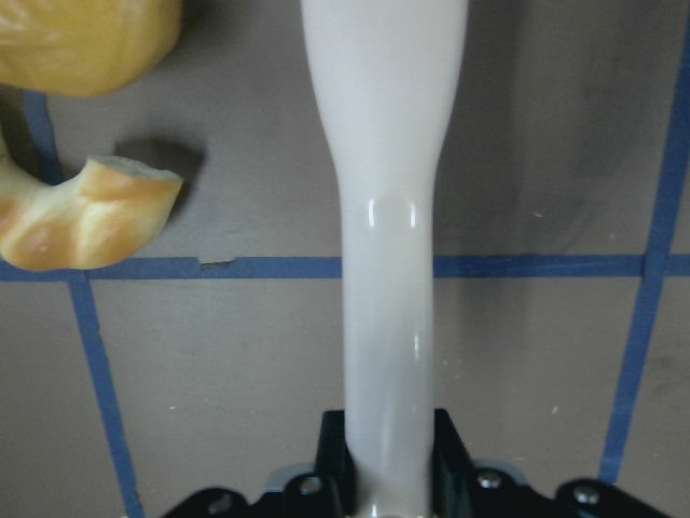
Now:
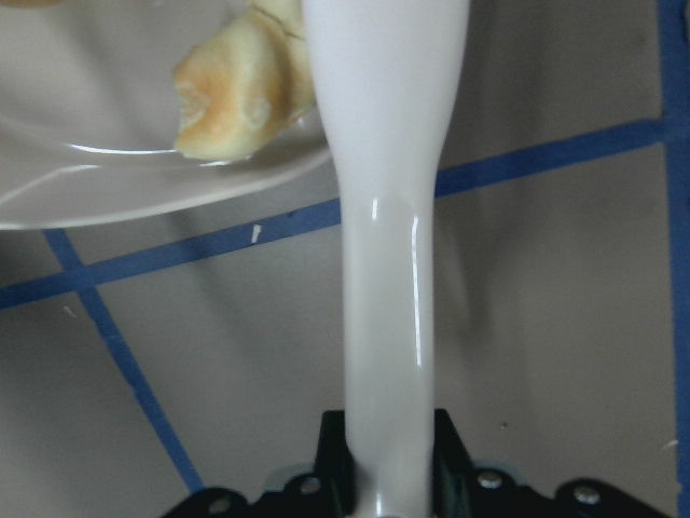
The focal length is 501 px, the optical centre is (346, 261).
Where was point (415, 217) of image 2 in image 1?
moved
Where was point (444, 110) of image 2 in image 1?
moved
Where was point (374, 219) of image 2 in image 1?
moved
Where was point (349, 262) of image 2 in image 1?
moved
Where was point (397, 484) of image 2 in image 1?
moved
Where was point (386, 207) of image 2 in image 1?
moved
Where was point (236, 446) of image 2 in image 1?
out of view
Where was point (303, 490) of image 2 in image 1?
on the gripper
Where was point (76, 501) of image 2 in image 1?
out of view
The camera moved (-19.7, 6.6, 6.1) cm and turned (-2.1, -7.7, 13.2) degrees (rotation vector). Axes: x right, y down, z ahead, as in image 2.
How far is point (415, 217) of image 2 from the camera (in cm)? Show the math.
In image 1: it moved, so can't triangulate
Estimated depth: about 11.8 cm
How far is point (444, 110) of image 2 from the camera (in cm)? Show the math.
In image 1: it moved, so can't triangulate
Estimated depth: about 11.8 cm
